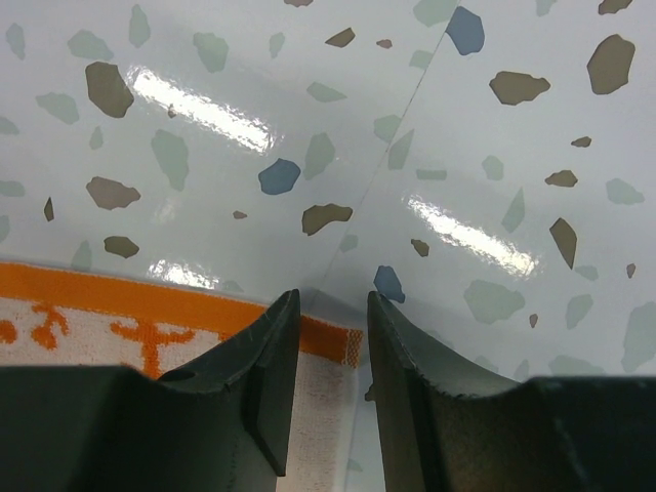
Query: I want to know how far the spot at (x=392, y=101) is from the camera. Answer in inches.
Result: 5.5 in
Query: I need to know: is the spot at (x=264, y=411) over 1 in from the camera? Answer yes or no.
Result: Yes
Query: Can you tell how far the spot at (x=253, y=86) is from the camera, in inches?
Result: 5.6 in
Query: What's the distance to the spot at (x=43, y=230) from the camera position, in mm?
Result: 157 mm
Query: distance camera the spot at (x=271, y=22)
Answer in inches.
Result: 5.5 in
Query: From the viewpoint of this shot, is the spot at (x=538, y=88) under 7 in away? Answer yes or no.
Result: Yes
